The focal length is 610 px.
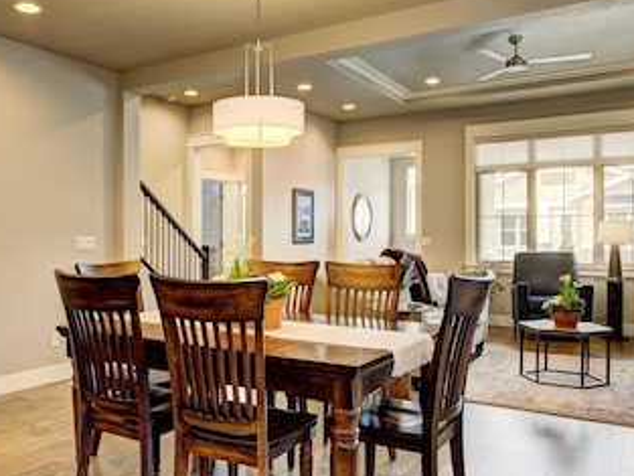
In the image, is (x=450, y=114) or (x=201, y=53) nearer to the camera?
(x=201, y=53)

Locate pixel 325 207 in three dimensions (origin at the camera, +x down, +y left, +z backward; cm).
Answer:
(-43, -7, -867)

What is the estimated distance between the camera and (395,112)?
329 inches

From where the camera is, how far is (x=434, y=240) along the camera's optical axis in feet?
27.9

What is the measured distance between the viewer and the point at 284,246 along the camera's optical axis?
25.5 feet

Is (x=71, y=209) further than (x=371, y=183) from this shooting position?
No

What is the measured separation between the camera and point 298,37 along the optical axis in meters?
4.51

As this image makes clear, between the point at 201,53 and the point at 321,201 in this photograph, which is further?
the point at 321,201

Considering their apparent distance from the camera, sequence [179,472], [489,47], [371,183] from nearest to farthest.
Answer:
[179,472] → [489,47] → [371,183]

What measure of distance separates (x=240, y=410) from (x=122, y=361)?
21.8 inches

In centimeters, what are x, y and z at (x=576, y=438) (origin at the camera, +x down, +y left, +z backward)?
(117, -148, -381)

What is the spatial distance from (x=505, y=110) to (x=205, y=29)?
4857 millimetres

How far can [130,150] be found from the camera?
5.36 m

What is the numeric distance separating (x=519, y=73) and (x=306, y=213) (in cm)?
299

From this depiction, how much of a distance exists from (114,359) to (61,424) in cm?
167

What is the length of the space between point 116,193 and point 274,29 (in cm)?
207

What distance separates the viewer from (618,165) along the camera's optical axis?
25.5ft

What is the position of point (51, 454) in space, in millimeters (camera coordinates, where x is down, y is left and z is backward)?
(1184, 1451, -3159)

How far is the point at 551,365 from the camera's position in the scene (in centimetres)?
584

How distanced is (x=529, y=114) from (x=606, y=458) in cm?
537

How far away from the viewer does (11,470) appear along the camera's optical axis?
292cm

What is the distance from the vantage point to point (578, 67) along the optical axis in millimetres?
6851

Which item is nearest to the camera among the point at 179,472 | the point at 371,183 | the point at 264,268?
the point at 179,472
